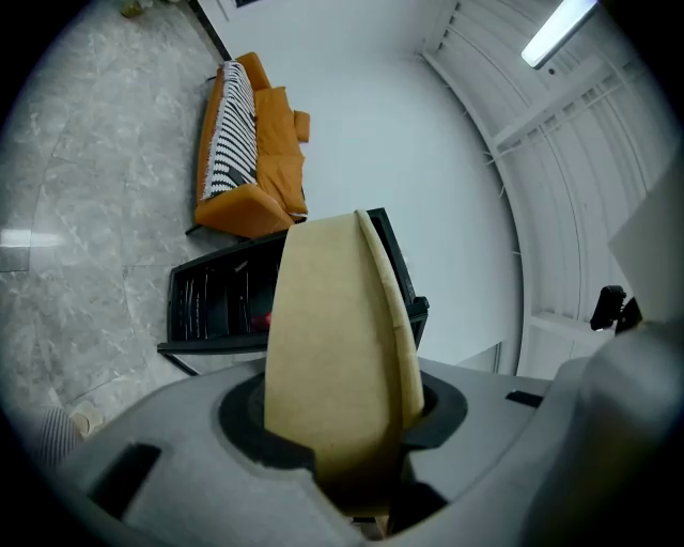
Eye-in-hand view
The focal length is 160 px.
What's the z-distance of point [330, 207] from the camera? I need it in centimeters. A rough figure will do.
126 centimeters

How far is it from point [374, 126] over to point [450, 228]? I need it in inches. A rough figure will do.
47 inches

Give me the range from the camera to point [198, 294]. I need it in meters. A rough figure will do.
0.67 meters

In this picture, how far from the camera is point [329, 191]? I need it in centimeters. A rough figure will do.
125 centimeters

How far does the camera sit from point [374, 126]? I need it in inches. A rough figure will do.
48 inches

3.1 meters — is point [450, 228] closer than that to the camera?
yes

